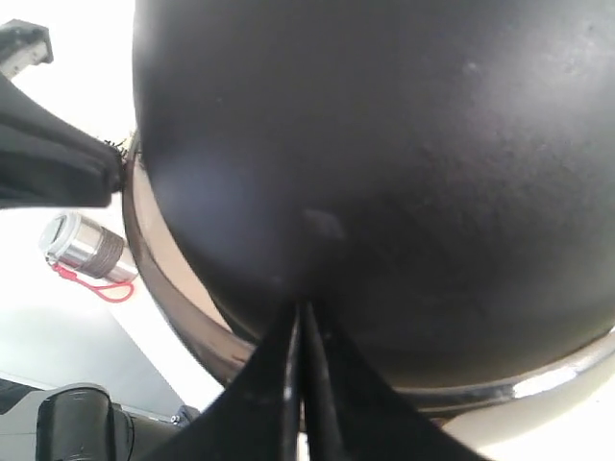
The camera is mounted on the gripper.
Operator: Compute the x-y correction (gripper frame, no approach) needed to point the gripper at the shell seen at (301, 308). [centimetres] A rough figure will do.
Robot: left: 0 cm, up: 1 cm
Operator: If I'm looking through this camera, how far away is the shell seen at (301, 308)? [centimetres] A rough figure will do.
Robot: ~11 cm
